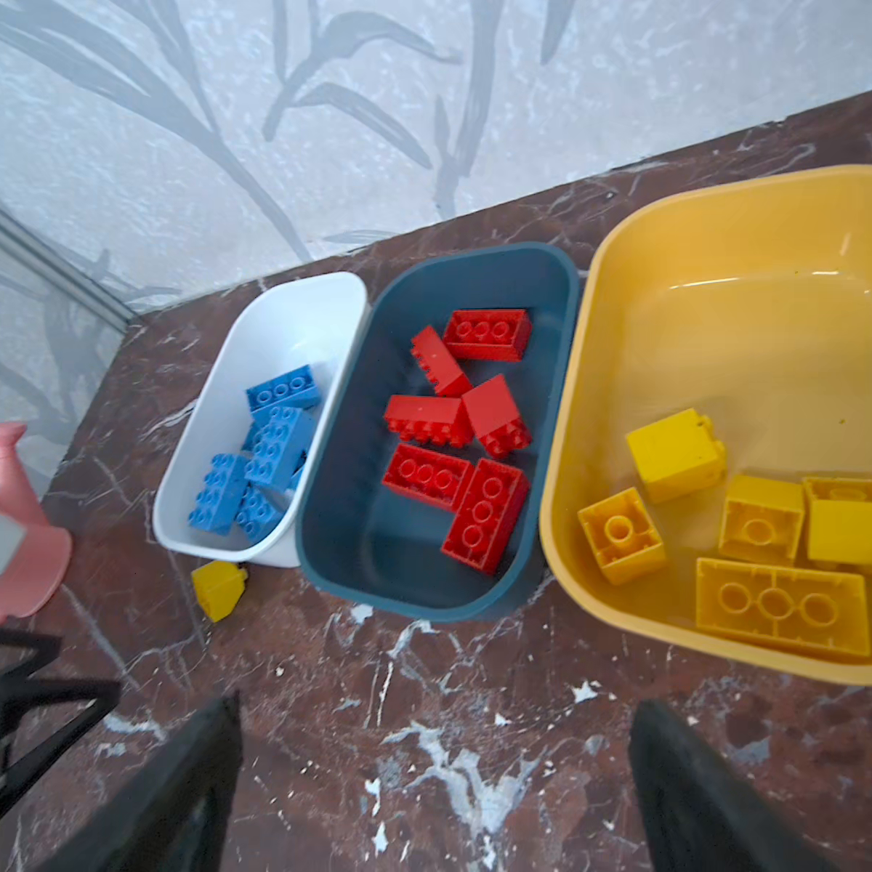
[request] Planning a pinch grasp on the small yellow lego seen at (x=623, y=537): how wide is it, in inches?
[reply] about 1.4 inches
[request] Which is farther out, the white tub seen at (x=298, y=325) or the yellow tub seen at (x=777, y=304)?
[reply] the white tub
